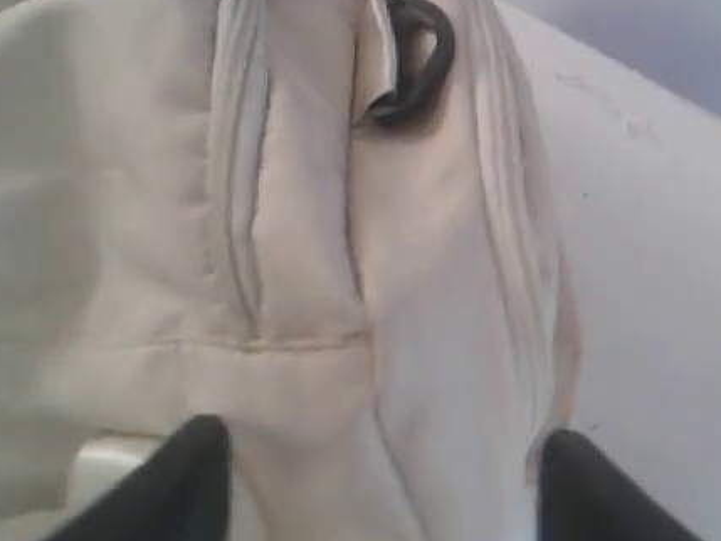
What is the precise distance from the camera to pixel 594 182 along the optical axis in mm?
422

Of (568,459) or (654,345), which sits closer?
(568,459)

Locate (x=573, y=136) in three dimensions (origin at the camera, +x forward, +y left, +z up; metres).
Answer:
(0.434, -0.113, 0.071)

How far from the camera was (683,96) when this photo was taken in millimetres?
446

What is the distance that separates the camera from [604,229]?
0.410 meters

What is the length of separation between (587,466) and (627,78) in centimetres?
39.0

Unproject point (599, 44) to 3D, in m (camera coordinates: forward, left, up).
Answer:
(0.460, -0.133, 0.126)

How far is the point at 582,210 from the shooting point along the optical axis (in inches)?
16.30

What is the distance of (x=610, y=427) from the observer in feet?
1.196

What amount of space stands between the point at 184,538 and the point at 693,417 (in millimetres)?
321

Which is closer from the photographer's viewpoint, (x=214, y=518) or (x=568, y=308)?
(x=214, y=518)

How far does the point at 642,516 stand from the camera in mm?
93

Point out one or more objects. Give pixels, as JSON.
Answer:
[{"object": "black strap ring", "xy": [412, 52]}]

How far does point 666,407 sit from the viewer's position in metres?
0.369

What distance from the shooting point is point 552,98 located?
0.446 m

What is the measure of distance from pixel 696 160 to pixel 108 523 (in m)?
0.406

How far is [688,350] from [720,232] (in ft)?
0.224
